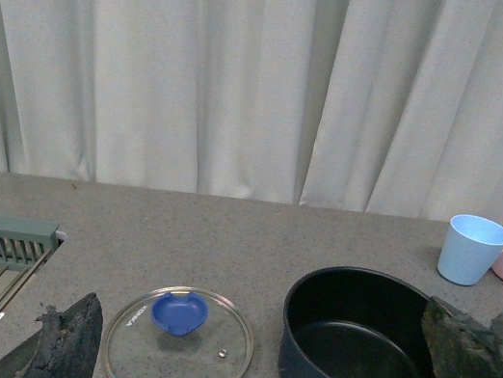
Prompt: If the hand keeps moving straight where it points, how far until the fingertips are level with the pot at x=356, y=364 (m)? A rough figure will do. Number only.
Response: 0.22

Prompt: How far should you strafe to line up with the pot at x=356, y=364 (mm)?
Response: 137 right

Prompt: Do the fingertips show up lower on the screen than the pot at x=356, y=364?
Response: no

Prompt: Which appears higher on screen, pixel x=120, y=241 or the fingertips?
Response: pixel x=120, y=241

